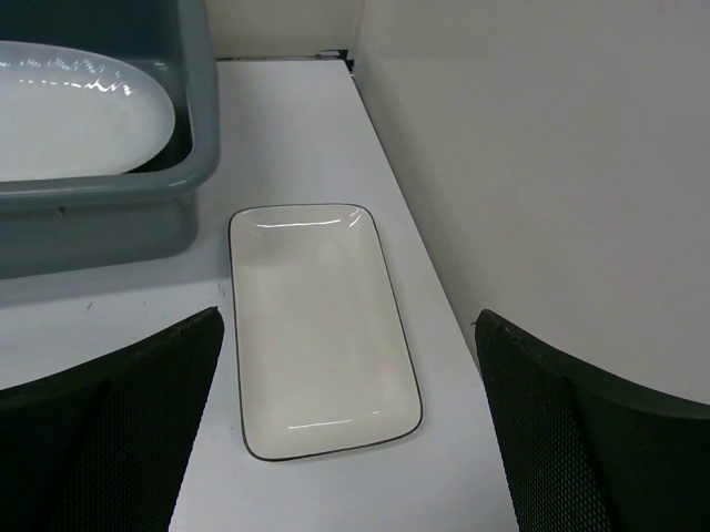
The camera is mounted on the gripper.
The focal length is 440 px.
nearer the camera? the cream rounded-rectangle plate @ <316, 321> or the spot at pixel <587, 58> The spot at pixel <587, 58>.
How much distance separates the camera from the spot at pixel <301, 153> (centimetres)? Approximately 54.3 cm.
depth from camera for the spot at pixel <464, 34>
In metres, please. Approximately 0.409 m.
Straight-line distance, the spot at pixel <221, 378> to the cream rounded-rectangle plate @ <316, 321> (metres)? Approximately 0.103 m.
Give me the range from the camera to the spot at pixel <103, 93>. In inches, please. Approximately 19.0 in.
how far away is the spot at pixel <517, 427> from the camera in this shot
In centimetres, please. Approximately 10.8 cm.
